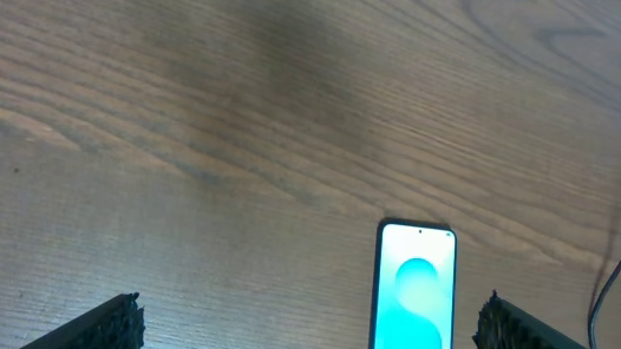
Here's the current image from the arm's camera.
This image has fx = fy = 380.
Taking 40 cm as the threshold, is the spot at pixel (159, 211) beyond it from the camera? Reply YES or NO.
NO
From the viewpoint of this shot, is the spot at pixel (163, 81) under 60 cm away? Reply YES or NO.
YES
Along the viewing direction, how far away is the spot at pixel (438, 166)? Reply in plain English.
I'd say 35.7 cm.
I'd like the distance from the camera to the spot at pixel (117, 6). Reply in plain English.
I'd estimate 29.4 cm.
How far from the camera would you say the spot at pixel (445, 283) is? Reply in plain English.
Approximately 32.9 cm.
